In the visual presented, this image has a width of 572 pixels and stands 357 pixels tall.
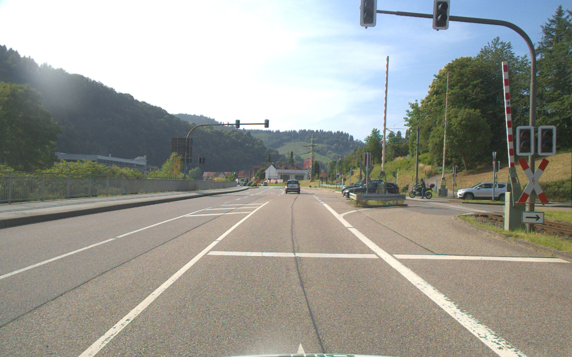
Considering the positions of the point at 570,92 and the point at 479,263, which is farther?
the point at 570,92

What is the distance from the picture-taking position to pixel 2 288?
6423mm

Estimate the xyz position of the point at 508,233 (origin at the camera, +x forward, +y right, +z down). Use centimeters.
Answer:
(1297, 588, 148)

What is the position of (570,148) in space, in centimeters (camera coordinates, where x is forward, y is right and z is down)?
(6172, 3584, -335)

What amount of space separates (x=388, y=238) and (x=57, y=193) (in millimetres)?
16630

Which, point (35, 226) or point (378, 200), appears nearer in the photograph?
point (35, 226)

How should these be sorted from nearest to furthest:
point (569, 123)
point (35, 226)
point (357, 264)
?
point (357, 264) < point (35, 226) < point (569, 123)

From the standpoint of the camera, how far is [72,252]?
9.43 meters

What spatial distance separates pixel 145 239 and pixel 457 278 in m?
7.40

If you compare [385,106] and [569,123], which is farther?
[569,123]

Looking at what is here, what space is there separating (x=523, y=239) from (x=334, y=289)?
7.64 metres

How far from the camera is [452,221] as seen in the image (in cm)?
1805

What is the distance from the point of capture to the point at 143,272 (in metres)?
7.53

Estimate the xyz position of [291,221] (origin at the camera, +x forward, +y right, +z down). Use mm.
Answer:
(17213, 19, 1564)

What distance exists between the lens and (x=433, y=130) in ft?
222

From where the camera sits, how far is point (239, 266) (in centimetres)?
820

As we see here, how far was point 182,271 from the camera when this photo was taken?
7.71 meters

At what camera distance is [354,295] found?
20.5 ft

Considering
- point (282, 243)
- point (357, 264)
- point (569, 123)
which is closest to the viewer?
point (357, 264)

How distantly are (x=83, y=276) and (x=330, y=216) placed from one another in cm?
1366

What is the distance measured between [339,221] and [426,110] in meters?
62.0

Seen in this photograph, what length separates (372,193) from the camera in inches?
1084

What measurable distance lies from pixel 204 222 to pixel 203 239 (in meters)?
4.71
